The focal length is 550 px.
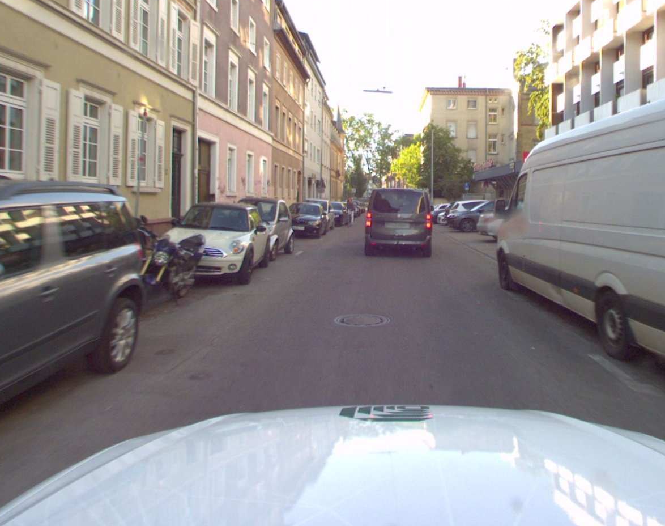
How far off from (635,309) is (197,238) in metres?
6.40

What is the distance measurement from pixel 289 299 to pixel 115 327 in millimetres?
3649

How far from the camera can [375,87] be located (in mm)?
23778

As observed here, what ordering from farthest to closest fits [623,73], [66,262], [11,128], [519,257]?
[623,73] → [11,128] → [519,257] → [66,262]

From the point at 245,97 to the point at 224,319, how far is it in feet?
62.2

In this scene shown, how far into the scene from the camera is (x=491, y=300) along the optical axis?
27.1ft

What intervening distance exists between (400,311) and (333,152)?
2470 inches

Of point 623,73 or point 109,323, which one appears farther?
point 623,73

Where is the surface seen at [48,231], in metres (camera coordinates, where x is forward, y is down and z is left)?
(4.20, -0.25, 2.04)

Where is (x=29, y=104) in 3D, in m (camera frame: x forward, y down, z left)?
(9.98, -2.81, 5.33)

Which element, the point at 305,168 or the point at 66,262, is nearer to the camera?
the point at 66,262

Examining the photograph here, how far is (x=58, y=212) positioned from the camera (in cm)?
434

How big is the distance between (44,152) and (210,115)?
387 inches

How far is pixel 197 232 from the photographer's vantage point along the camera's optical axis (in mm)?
9054

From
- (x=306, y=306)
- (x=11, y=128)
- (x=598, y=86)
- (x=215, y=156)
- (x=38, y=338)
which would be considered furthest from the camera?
(x=598, y=86)

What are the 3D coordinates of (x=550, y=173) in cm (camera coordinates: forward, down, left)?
(715, -120, -298)

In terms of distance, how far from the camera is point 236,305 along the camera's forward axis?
8.14m

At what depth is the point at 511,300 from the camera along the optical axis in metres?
8.25

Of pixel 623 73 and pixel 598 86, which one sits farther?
pixel 598 86

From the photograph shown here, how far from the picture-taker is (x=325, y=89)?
53.1m

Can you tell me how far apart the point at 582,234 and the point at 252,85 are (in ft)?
73.1

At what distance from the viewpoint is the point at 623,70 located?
33685mm

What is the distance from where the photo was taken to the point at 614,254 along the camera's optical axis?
5.22 metres
